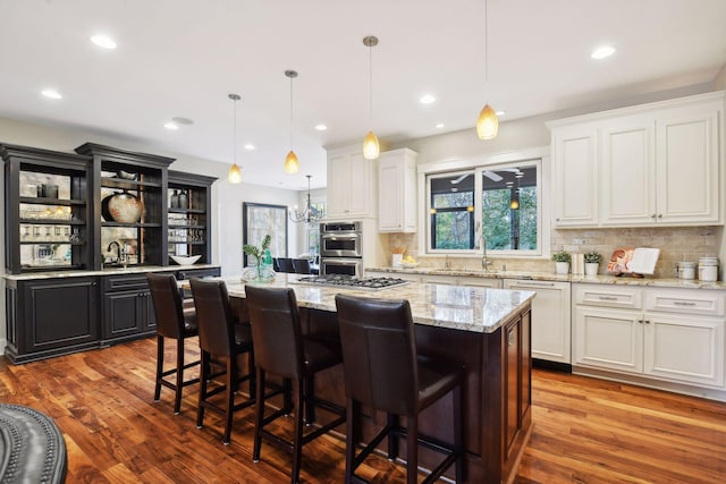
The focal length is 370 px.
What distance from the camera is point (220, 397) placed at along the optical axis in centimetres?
304

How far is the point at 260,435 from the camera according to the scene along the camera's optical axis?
2168 millimetres

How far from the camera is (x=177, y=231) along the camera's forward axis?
589 cm

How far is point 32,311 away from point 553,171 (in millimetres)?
5773

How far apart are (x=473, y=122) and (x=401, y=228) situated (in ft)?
5.17

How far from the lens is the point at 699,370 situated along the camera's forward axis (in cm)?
298

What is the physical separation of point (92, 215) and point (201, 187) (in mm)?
1684

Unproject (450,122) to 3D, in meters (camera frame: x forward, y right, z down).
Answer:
(4.46, 1.06, -1.43)

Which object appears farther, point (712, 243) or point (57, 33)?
point (712, 243)

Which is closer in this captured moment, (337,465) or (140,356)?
(337,465)

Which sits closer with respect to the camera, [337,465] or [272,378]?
[337,465]

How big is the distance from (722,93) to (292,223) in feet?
28.1

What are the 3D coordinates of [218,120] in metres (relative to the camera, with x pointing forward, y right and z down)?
(4.43, -1.73, -1.45)

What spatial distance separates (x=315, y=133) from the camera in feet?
16.2

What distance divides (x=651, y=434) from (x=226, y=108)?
464 cm

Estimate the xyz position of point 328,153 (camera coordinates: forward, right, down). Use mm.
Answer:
(5426, -507, -1297)

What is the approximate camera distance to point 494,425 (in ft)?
6.03

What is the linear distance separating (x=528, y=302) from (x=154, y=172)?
5234 millimetres

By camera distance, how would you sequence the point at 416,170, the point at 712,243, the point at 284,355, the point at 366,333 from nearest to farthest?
the point at 366,333 < the point at 284,355 < the point at 712,243 < the point at 416,170

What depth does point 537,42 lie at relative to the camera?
2.70m

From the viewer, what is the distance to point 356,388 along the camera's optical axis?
172cm

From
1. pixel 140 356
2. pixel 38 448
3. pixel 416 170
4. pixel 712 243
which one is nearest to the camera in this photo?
pixel 38 448

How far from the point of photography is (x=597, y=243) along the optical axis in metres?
3.90
